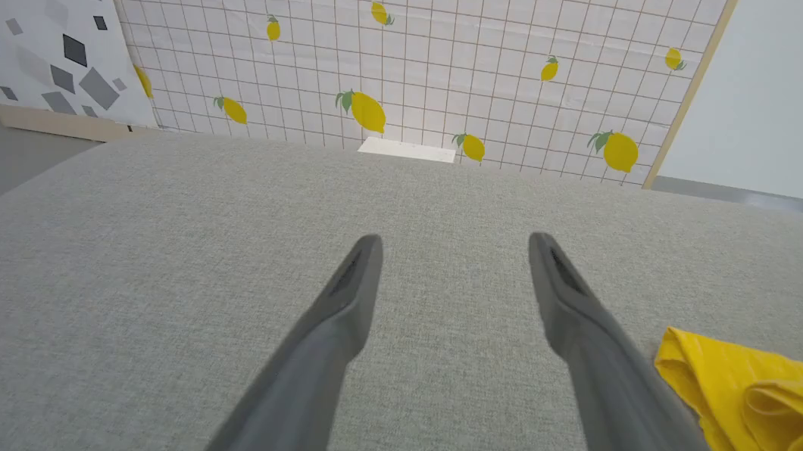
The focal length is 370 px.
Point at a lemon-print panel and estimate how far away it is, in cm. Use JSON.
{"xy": [412, 51], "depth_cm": 76.6}
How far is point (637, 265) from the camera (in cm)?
25.8
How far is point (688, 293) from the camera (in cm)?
23.9
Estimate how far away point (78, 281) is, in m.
0.21
